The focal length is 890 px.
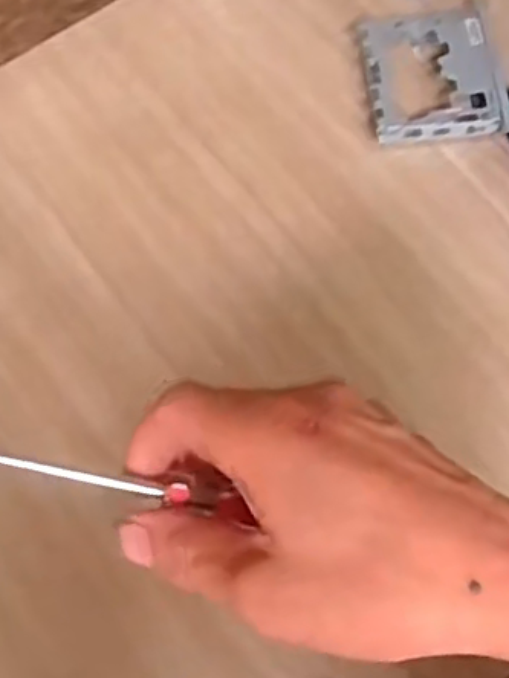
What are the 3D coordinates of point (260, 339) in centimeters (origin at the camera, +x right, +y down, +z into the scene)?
(0.6, 0.3, 84.8)

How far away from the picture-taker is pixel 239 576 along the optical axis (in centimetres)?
26.0

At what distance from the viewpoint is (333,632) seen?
247 millimetres

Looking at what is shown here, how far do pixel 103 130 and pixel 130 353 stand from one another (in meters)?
0.252

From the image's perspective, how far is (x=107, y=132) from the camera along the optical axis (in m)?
0.948

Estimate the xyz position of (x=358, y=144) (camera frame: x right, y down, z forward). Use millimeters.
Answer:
(108, -197, 945)

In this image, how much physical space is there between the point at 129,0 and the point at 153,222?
0.934ft

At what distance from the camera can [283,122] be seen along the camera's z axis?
96.1cm

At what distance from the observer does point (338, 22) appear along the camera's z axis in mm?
1007

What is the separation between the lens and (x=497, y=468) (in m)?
0.817

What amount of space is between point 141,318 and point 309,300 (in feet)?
0.530

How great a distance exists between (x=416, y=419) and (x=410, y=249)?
174mm

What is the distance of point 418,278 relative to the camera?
879mm

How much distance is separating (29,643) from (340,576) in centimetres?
57.9

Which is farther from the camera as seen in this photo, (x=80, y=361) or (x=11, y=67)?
(x=11, y=67)

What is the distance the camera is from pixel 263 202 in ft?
3.018

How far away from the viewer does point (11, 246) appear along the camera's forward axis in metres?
0.905

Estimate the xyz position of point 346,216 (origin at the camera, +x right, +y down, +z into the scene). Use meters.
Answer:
(0.093, -0.120, 0.912)

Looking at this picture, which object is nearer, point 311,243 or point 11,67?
point 311,243

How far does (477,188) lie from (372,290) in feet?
0.532

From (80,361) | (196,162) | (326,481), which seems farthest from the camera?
(196,162)

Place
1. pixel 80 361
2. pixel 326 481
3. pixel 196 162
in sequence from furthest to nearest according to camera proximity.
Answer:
pixel 196 162 → pixel 80 361 → pixel 326 481
